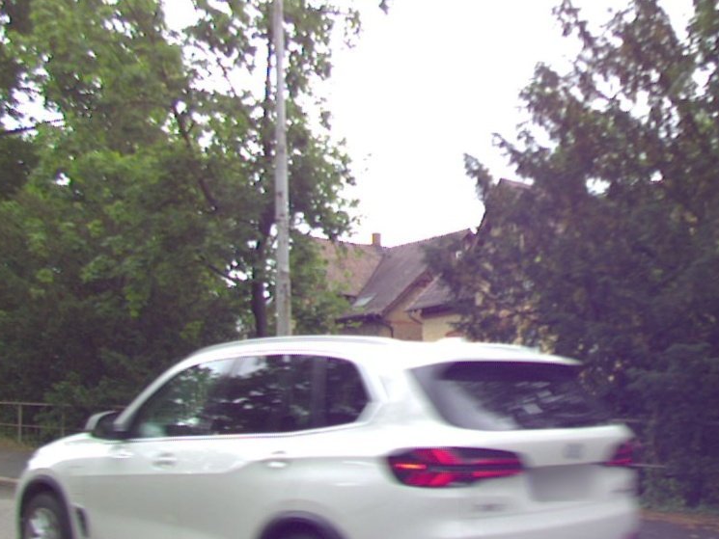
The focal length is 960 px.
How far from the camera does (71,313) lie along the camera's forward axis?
19.7m

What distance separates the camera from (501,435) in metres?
4.15

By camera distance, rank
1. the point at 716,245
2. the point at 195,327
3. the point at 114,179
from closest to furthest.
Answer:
1. the point at 716,245
2. the point at 114,179
3. the point at 195,327

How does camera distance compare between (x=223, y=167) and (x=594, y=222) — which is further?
(x=223, y=167)

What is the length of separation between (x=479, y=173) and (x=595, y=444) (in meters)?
9.09

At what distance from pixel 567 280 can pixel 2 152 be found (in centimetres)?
2345

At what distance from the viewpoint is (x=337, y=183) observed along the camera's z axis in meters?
19.2

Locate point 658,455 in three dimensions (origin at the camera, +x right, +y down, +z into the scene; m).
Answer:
(1.22, 0.73, 3.75)

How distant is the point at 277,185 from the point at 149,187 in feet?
13.8

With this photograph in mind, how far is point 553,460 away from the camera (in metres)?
3.82

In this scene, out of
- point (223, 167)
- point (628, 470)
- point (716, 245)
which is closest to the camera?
point (628, 470)

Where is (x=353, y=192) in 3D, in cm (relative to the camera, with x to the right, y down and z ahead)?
(-4, -145, 1912)

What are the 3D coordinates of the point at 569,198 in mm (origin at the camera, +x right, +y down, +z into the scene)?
(2183, -721, 9828)

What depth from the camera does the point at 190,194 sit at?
18654mm

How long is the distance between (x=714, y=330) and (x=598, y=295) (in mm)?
1774

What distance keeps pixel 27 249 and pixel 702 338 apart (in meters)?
14.6

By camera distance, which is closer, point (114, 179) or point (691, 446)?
point (691, 446)

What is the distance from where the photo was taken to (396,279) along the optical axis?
52.2m

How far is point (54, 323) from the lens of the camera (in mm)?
20280

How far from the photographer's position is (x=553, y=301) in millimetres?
10931

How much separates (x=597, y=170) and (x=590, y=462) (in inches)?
315

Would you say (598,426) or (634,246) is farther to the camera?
(634,246)

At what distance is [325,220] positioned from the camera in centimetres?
1754
